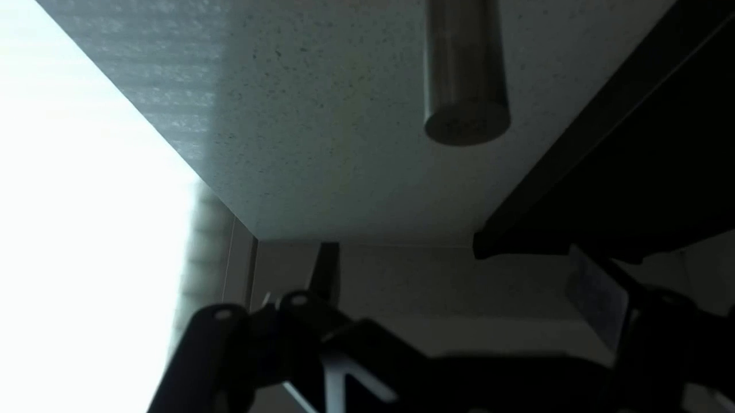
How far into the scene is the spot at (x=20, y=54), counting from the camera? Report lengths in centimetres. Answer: 81.3
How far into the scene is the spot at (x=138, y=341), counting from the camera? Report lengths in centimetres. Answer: 66.5
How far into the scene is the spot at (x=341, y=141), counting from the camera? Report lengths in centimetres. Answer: 33.3
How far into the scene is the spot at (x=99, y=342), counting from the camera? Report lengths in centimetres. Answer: 66.4
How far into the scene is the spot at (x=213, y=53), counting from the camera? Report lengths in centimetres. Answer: 23.8
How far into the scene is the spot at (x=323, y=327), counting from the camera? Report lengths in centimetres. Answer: 9.9
